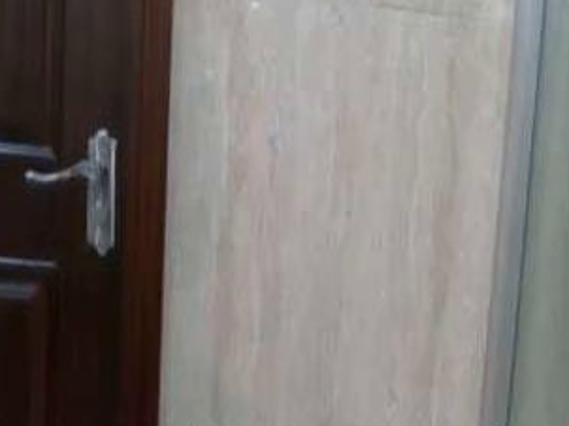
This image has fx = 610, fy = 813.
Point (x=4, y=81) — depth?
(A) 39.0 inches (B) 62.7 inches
A
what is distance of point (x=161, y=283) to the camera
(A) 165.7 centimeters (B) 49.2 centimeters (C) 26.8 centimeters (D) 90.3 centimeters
D
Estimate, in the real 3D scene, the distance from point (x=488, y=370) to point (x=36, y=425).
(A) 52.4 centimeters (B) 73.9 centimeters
B
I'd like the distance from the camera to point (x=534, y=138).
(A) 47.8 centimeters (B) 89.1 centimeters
B
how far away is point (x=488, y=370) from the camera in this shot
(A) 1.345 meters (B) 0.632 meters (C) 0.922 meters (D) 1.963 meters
C
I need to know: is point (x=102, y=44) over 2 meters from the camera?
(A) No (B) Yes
A
